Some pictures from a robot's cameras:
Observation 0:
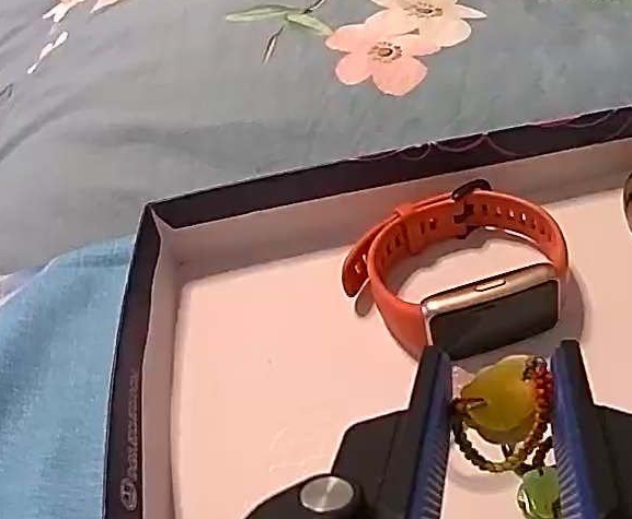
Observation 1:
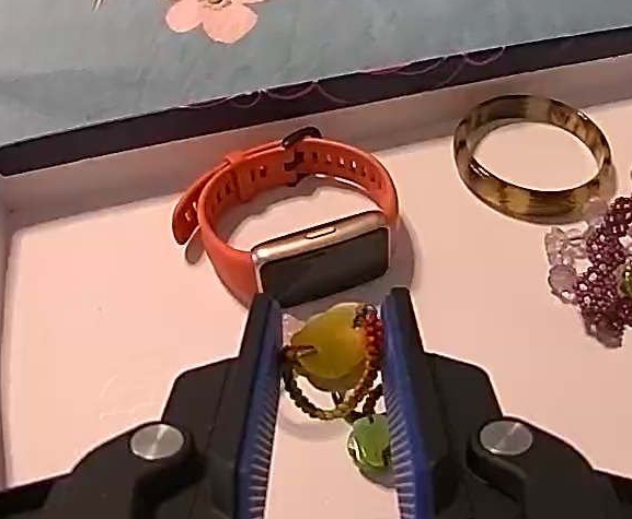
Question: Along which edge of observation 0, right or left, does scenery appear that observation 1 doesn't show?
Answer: Left

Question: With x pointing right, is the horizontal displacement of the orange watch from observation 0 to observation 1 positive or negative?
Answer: Negative

